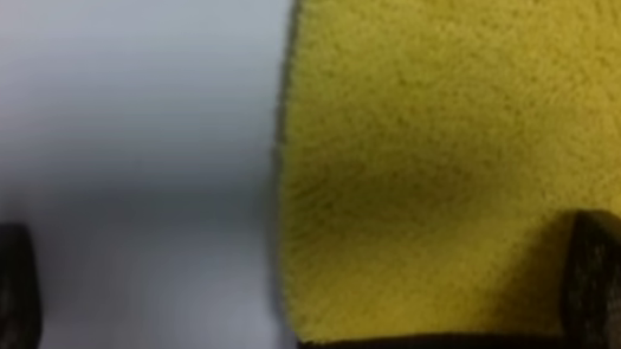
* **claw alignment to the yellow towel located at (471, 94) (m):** right: 0.03 and up: 0.03
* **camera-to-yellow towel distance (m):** 0.11
